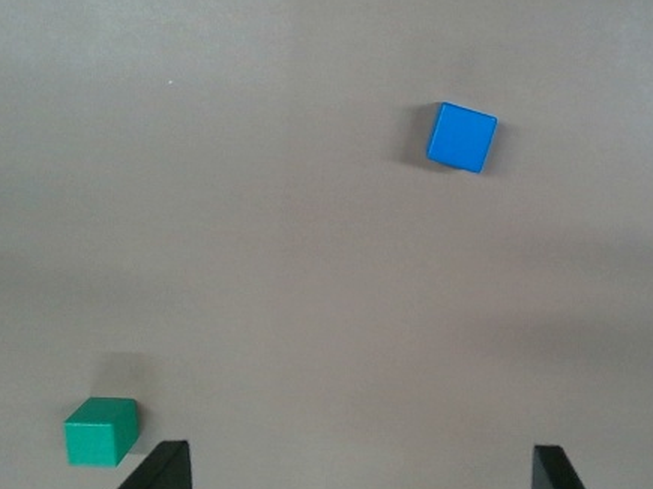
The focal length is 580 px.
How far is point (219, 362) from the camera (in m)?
0.599
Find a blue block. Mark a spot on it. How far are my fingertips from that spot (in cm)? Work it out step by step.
Where the fingertips would meet: at (367, 459), depth ≈ 16.4 cm
Blue block: at (460, 140), depth ≈ 49.8 cm
Ahead = object depth - fingertip depth = 49.8 - 16.4 = 33.4 cm
Right of the fingertips ≈ 5.7 cm
Down from the fingertips ≈ -15.2 cm
Distance = √(ahead² + right² + down²) = √(33.4² + 5.7² + (-15.2)²) = 37.1 cm
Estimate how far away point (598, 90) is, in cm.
53.7
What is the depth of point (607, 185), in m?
0.559
